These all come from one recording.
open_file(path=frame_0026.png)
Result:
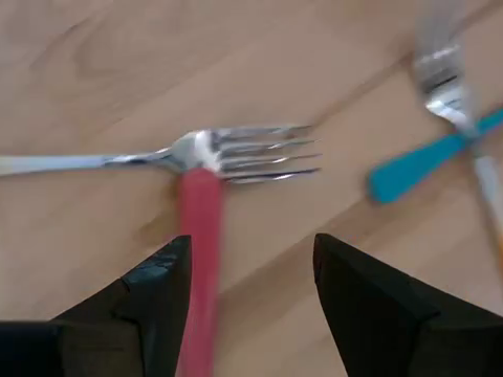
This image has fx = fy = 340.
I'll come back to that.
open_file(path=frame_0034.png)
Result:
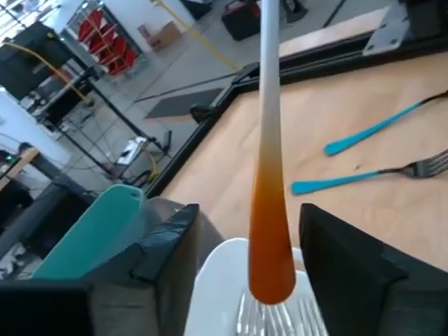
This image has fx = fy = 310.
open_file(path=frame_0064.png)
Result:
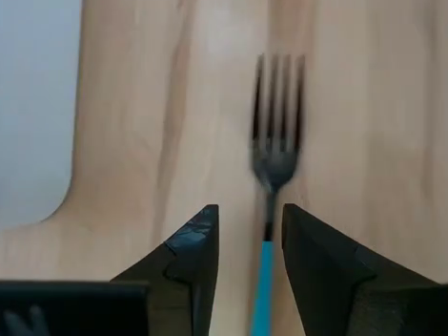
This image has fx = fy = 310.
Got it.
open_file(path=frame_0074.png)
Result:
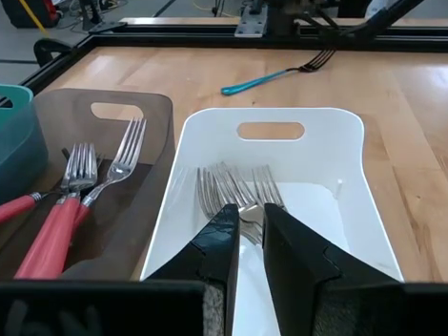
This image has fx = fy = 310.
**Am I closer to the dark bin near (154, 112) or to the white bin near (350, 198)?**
the white bin

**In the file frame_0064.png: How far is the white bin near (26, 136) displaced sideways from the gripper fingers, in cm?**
left 9.4 cm

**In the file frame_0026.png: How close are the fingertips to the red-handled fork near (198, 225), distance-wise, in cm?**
5.5 cm

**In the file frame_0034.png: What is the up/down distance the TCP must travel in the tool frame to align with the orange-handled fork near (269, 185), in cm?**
up 1.7 cm

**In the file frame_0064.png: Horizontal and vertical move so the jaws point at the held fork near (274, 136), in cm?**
right 1.6 cm / up 2.0 cm

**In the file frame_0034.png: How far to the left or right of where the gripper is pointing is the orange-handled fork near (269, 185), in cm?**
right 0.6 cm

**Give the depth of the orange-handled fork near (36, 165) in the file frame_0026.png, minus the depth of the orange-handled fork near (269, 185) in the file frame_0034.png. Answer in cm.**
6.0 cm

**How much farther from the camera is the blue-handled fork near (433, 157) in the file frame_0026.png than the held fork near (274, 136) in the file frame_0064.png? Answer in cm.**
3.4 cm

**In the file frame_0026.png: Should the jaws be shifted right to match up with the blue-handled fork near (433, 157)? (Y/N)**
Y

